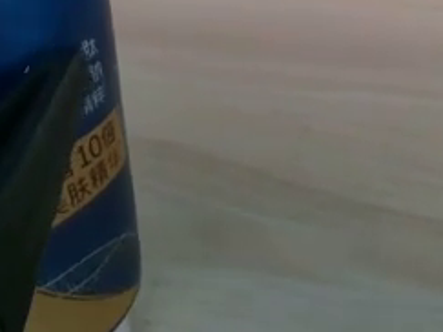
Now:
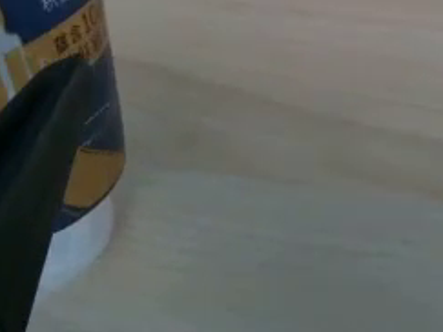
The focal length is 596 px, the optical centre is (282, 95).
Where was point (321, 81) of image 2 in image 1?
[348, 160]
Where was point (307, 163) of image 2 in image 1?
[338, 256]
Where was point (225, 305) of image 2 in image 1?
out of view
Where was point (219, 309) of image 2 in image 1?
out of view
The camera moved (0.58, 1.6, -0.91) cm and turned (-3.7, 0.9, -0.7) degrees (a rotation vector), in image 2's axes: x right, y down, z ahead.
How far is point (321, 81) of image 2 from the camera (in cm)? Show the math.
Match in image 1: (348, 160)
Lens distortion: small
Without the rotation = (348, 160) rotated by (3.7, -0.9, 0.7) degrees = (338, 122)
Parallax in y = 122 − 81 = 41 px
Pixels from centre = 122 − 95 = 27 px
Depth = (focal length × move down − pixels from centre × move ahead) / parallax = (596 × 1.6 − 27 × (-0.91)) / 41 = (953.6 − (-24.57)) / 41 = 978.17 / 41 = 23.9 cm
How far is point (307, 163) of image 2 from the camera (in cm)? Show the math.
Match in image 1: (338, 256)
Lens distortion: small
Without the rotation = (338, 256) rotated by (3.7, -0.9, 0.7) degrees = (326, 216)
Parallax in y = 216 − 163 = 53 px
Pixels from centre = 216 − 95 = 121 px
Depth = (focal length × move down − pixels from centre × move ahead) / parallax = (596 × 1.6 − 121 × (-0.91)) / 53 = (953.6 − (-110.11)) / 53 = 1063.71 / 53 = 20.1 cm
